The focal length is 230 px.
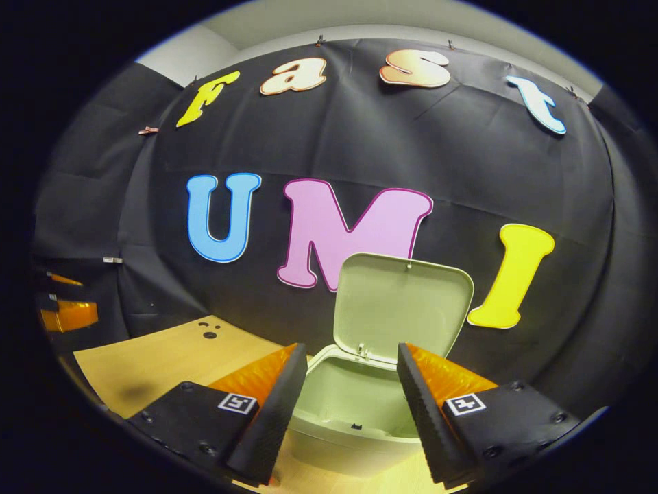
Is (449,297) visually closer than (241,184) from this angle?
Yes

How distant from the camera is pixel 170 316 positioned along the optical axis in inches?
30.87

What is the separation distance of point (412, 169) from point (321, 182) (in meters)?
0.21

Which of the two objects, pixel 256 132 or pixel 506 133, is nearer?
pixel 506 133

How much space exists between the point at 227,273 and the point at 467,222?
0.69 metres

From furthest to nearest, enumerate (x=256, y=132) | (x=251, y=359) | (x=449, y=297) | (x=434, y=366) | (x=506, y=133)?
(x=251, y=359)
(x=256, y=132)
(x=506, y=133)
(x=449, y=297)
(x=434, y=366)

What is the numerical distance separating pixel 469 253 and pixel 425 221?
12.4cm

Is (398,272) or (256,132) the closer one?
(398,272)

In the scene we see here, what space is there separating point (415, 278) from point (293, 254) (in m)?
0.35

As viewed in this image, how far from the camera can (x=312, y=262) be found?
1.730 feet

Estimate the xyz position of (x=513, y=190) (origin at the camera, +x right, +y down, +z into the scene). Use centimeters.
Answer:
(39.1, -14.6, 33.4)

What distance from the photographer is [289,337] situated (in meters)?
0.66

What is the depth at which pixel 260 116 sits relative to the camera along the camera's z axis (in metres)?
0.53

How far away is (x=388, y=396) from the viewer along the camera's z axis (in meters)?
0.30

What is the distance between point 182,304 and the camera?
805mm

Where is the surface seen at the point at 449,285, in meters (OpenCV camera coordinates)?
(0.150, 0.055, 0.242)

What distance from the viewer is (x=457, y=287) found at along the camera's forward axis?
237mm

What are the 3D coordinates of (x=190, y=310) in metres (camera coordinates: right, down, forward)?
(-0.635, 0.312, 0.815)

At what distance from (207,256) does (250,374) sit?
66.1 cm

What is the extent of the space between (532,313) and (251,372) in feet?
1.98

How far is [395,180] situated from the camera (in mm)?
437

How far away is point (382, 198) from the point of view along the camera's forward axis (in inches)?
17.53

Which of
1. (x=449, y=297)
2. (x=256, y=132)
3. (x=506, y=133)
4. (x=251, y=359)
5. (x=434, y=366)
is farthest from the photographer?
(x=251, y=359)
